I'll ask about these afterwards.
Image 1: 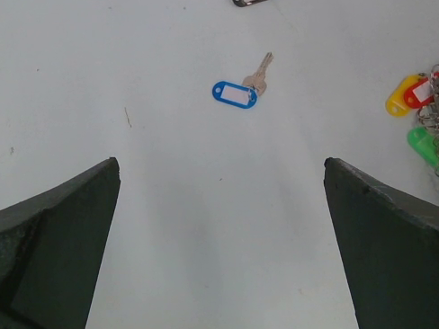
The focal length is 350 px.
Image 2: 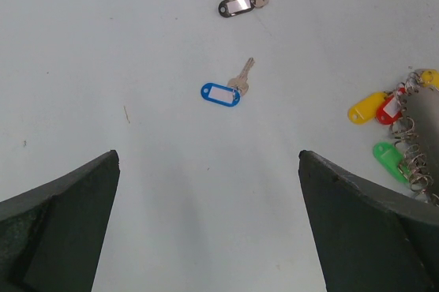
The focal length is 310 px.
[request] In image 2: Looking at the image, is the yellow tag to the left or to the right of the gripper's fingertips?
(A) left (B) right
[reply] (B) right
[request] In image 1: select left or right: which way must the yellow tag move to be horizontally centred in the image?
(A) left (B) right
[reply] (A) left
